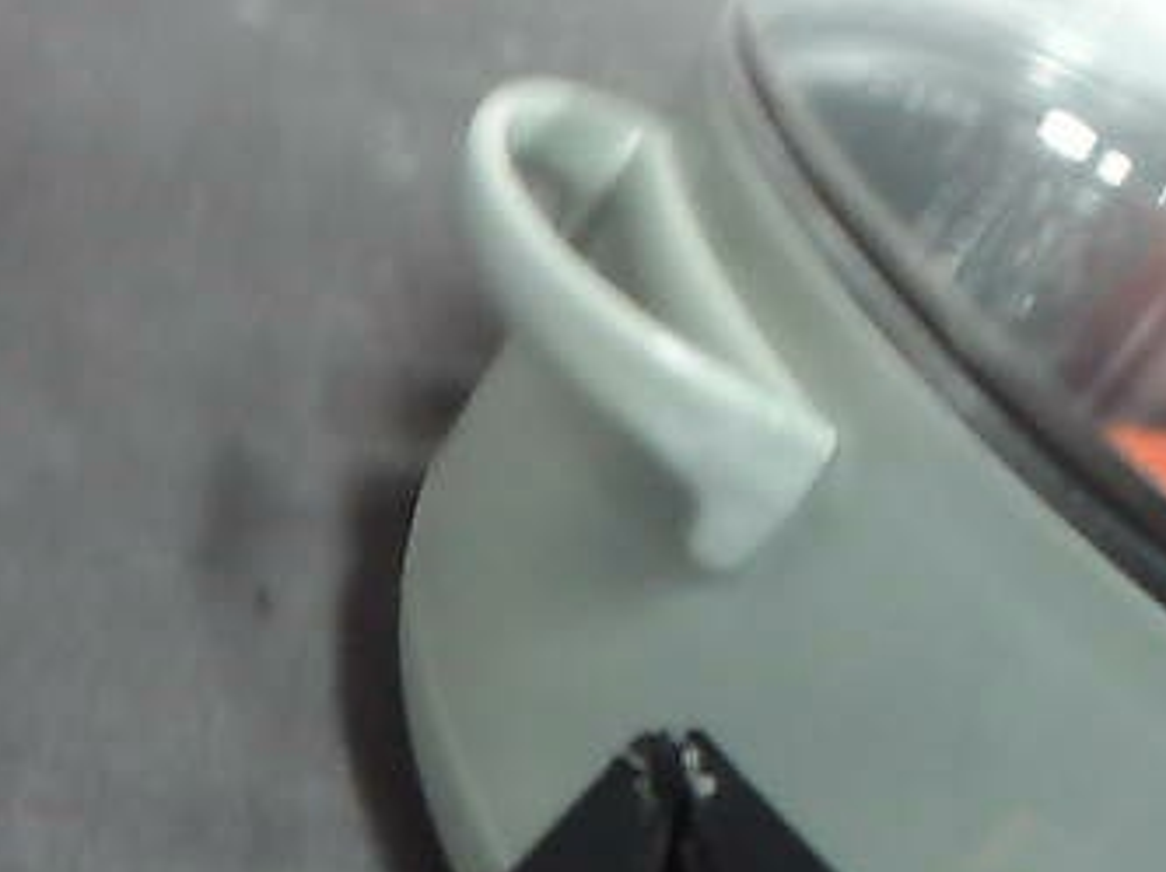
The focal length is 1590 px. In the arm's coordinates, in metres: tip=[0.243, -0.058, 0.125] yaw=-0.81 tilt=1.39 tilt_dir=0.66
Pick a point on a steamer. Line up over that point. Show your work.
Steamer: at (922, 705)
Going straight down, the gripper lands: below the picture
Offset right in the picture: about 0.041 m
Offset up in the picture: about 0.047 m
Picture right, in the arm's axes = (cos(yaw), sin(yaw)) = (cos(-0.81), sin(-0.81)) = (0.689, -0.724)
Picture up, in the arm's axes = (-sin(yaw), cos(yaw)) = (0.724, 0.689)
Move = offset right * picture right + offset up * picture up = 0.041 * (0.689, -0.724) + 0.047 * (0.724, 0.689) = (0.062, 0.003) m
New position = tip + move = (0.243, -0.058) + (0.062, 0.003) = (0.305, -0.055) m
Length of the move = sqrt(0.062^2 + 0.003^2) = 0.062 m
Lined up already (within 0.02 m)? 0.062 >= 0.02, so no
